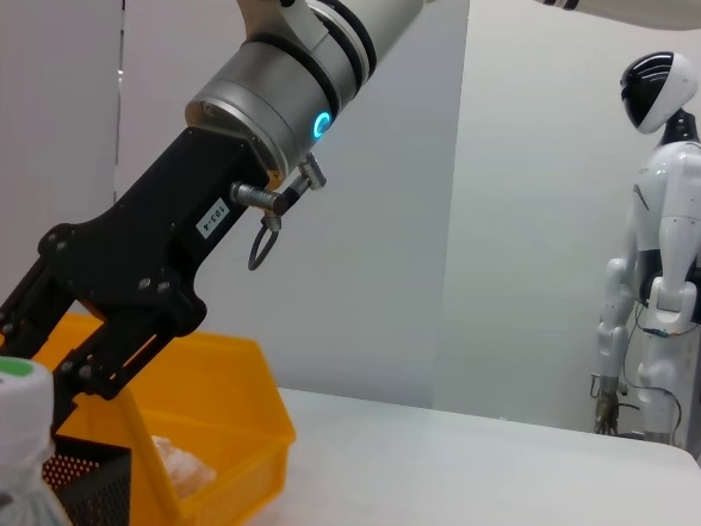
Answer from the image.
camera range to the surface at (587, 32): 240 cm
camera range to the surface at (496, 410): 261 cm
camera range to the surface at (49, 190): 79 cm
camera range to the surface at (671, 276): 171 cm
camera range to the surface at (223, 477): 41 cm
